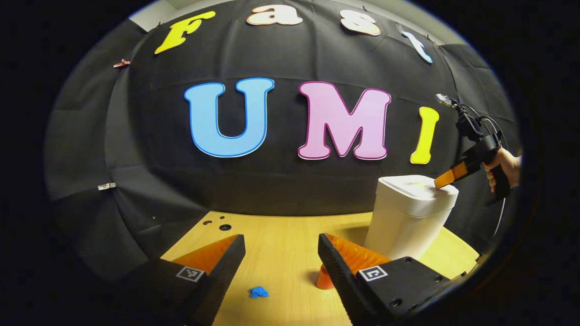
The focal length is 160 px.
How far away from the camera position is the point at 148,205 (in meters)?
0.48

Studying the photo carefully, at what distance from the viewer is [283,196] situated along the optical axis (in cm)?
62.1

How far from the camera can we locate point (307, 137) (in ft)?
1.80

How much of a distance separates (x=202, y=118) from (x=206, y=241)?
515 millimetres

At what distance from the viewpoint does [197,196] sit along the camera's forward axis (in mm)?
598

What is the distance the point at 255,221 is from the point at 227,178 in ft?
0.80

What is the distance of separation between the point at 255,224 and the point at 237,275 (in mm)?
292

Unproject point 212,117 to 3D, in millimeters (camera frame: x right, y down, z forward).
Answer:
(-276, -187, 503)

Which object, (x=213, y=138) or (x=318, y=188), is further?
(x=318, y=188)

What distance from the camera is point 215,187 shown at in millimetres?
589

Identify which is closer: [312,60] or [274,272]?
[274,272]

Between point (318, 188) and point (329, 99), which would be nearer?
point (329, 99)

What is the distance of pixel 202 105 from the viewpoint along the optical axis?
0.49m

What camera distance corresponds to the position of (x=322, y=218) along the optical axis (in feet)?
2.20

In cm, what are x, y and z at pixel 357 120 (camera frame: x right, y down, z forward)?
(25.2, -17.9, 53.8)

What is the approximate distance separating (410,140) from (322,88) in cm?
45.6

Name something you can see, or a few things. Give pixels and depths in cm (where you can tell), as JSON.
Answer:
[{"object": "wooden desk", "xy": [281, 241], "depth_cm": 51.0}, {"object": "orange pop can", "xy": [323, 277], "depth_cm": 27.2}, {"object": "small blue crumpled paper", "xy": [258, 292]}, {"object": "white garbage bin", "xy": [404, 221], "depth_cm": 26.3}]

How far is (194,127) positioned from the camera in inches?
19.70
